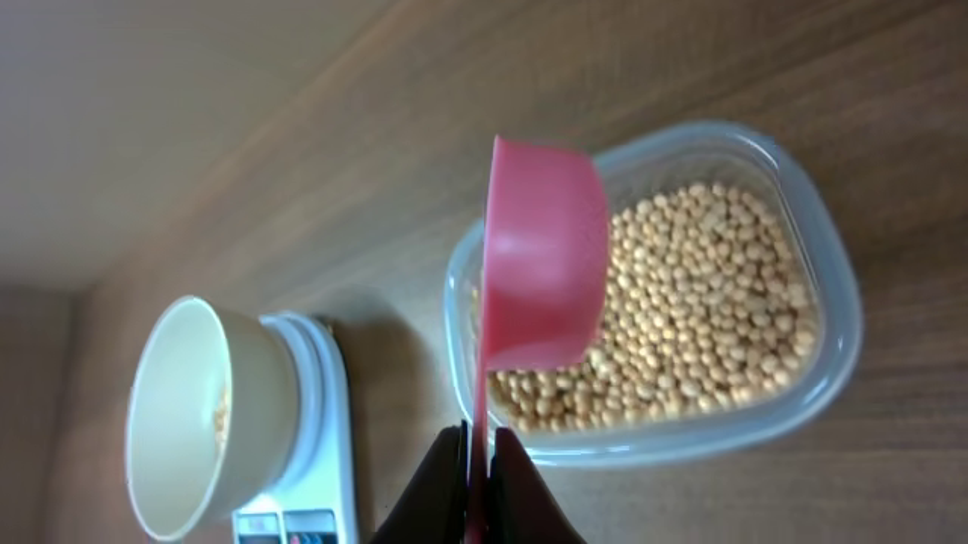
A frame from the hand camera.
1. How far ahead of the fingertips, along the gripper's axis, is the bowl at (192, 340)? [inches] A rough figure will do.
It's 11 in.
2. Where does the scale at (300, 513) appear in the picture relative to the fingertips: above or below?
In the picture, the scale at (300, 513) is below the fingertips.
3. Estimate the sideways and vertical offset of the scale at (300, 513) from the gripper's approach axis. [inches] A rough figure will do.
You'd move 5 in left and 10 in down.
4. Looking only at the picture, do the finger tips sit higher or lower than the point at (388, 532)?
The finger tips are higher in the picture.
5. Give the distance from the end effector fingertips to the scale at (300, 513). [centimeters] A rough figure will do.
34 cm, roughly.
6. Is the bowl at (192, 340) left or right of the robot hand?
I'd say left.
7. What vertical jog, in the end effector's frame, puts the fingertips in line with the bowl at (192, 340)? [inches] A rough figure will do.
It's 6 in down.
